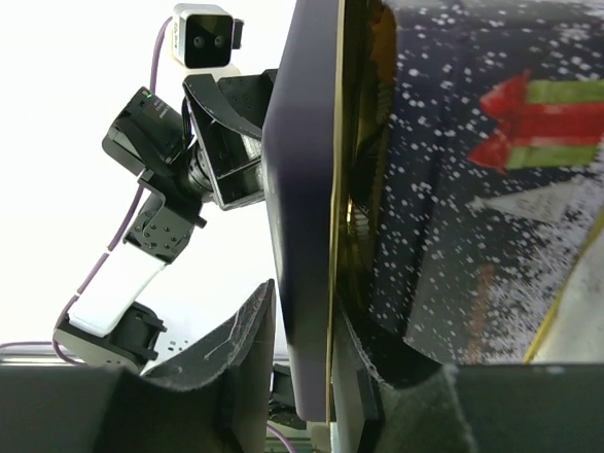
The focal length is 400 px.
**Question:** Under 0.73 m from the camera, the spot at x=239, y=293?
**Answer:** no

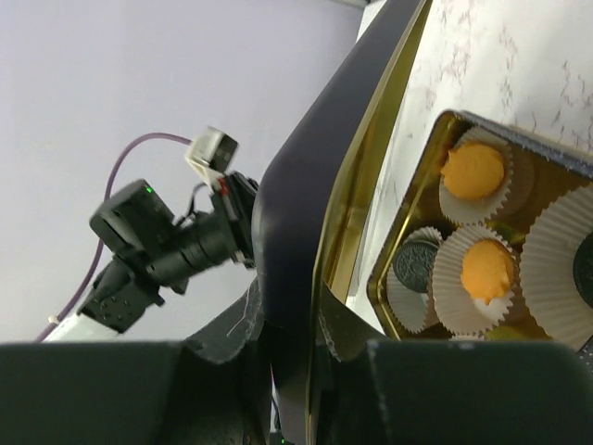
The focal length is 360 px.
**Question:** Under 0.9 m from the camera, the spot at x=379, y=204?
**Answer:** yes

